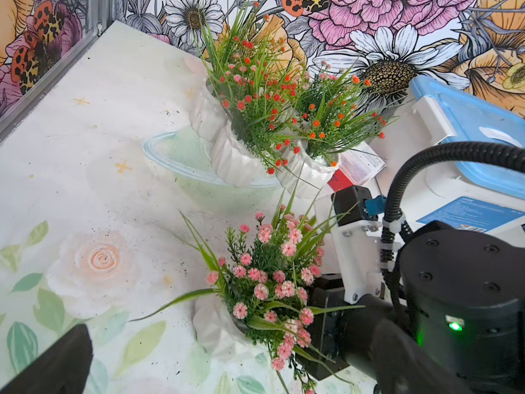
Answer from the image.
[INFO] the potted gypsophila at x=258, y=290 horizontal side vs hand: Right
[INFO] the potted gypsophila at x=258, y=290 along-axis offset from the gripper tips: 0.108 m
